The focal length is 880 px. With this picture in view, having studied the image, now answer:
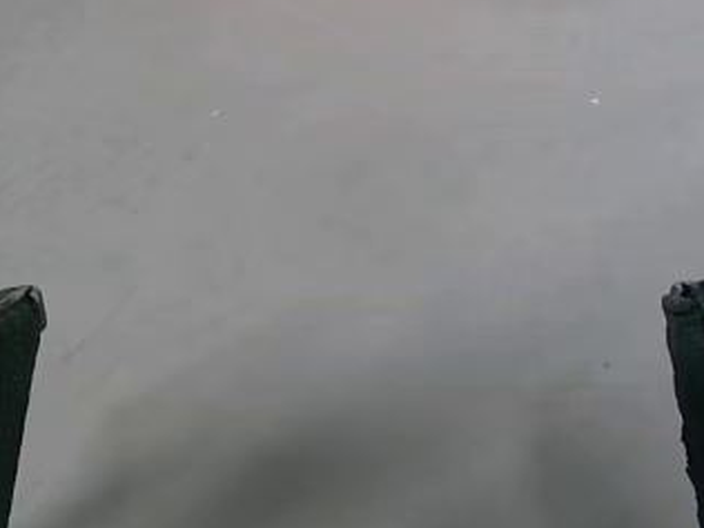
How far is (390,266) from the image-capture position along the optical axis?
0.188 meters

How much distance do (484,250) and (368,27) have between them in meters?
0.084

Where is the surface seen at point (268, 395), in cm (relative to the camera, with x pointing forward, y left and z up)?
(16.3, 1.6, -2.4)

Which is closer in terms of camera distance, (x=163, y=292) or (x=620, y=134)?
(x=163, y=292)

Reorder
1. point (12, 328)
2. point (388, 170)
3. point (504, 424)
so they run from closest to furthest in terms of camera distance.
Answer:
point (12, 328) → point (504, 424) → point (388, 170)

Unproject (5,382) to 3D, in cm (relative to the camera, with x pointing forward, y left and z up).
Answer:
(8.7, 3.5, -1.2)

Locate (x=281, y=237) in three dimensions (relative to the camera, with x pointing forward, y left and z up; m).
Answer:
(0.191, 0.015, 0.006)

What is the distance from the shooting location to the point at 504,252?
193 millimetres

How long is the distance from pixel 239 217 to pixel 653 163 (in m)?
0.100

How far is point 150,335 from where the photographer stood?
0.561 feet

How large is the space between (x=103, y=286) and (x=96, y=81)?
6.8 centimetres

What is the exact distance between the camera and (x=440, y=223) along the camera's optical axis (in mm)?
197

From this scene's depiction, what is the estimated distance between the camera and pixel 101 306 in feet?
0.574

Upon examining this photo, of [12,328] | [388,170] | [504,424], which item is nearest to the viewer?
[12,328]

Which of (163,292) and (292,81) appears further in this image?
(292,81)

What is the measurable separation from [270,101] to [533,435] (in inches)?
4.24

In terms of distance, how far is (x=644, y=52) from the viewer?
0.810ft

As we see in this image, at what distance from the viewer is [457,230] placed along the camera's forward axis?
0.197m

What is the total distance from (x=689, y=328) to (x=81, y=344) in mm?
113

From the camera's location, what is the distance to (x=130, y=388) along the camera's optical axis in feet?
0.531

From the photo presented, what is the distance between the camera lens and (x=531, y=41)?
24.6 centimetres

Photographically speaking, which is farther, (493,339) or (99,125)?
(99,125)

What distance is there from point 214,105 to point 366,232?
2.17 inches
